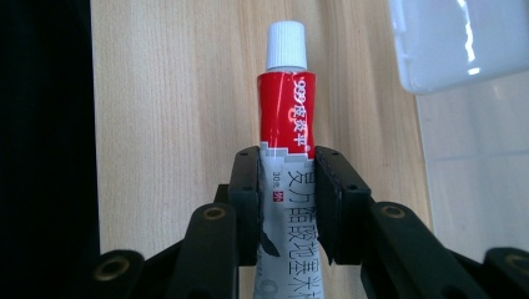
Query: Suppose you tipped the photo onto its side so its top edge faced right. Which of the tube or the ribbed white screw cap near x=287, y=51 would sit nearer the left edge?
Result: The tube.
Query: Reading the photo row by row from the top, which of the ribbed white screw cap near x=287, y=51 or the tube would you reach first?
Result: The ribbed white screw cap.
